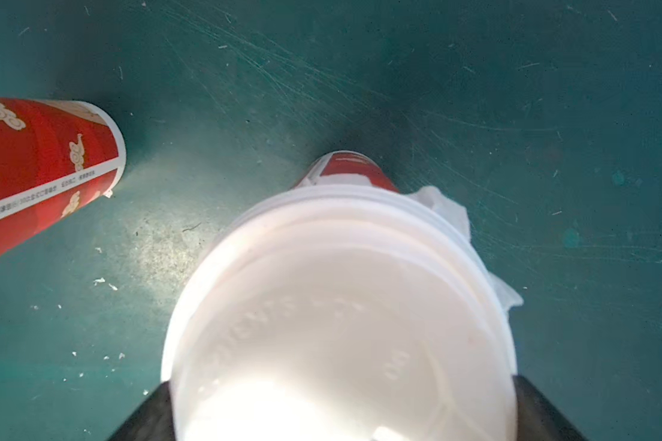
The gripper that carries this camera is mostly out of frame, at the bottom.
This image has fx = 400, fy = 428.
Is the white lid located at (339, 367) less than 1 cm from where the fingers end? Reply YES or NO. NO
